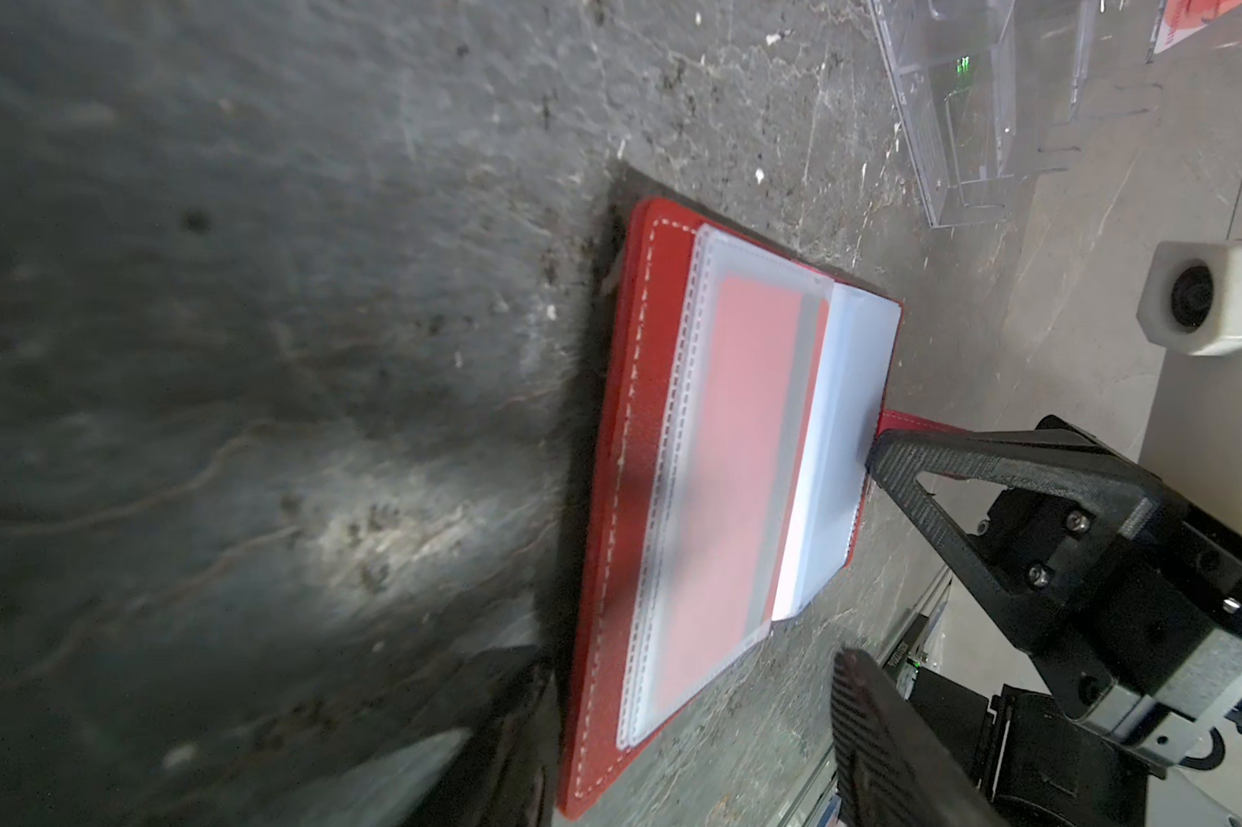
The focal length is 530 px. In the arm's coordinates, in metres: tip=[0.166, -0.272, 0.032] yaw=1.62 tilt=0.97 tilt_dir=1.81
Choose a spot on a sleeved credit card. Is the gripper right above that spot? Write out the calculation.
Sleeved credit card: at (732, 477)
Where the gripper would land: (639, 664)
Offset right in the image: about 0.030 m
Offset up in the image: about 0.026 m
Image right, in the arm's axes = (cos(yaw), sin(yaw)) = (cos(1.62), sin(1.62)) = (-0.049, 0.999)
Image up, in the arm's axes = (-sin(yaw), cos(yaw)) = (-0.999, -0.049)
Move = offset right * image right + offset up * image up = 0.030 * (-0.049, 0.999) + 0.026 * (-0.999, -0.049) = (-0.027, 0.029) m
Target = tip + move = (0.166, -0.272) + (-0.027, 0.029) = (0.139, -0.243) m
Length of the move = sqrt((-0.027)^2 + 0.029^2) = 0.040 m
Lined up (within 0.02 m)? 0.040 >= 0.02, so no
